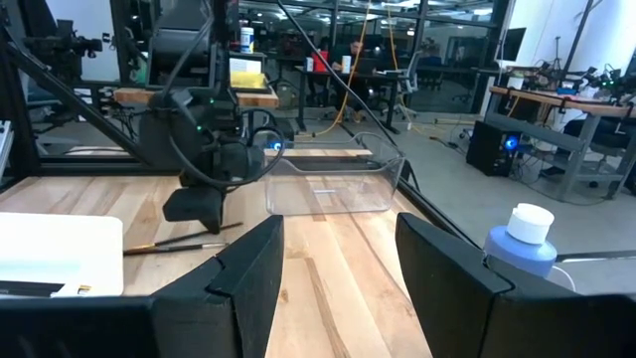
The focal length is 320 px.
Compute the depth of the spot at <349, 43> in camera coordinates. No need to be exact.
I'd estimate 400 centimetres.
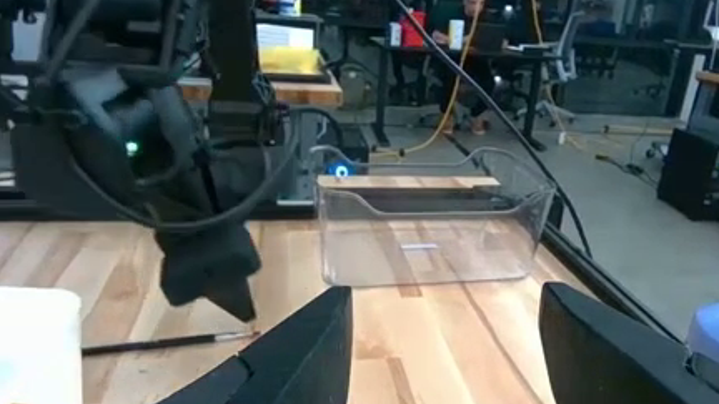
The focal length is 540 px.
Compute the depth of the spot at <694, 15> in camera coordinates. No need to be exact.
I'd estimate 420 centimetres.
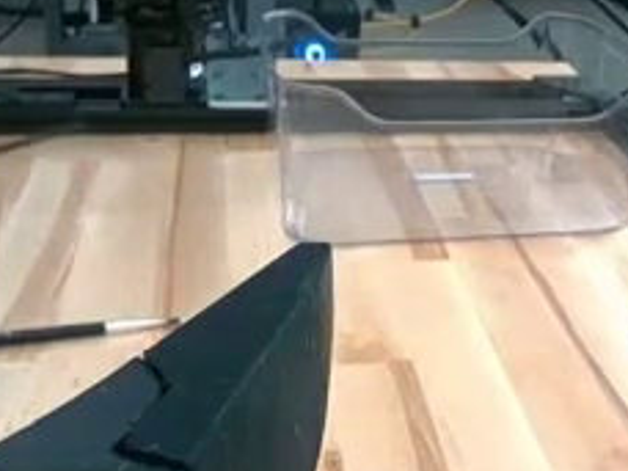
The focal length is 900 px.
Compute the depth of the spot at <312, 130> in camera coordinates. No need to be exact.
I'd estimate 54 centimetres.
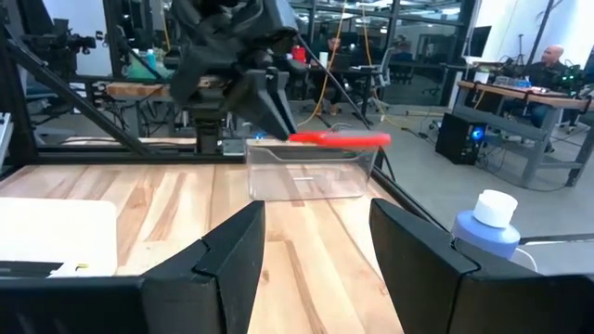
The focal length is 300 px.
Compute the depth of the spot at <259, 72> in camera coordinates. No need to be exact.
I'd estimate 31 centimetres.
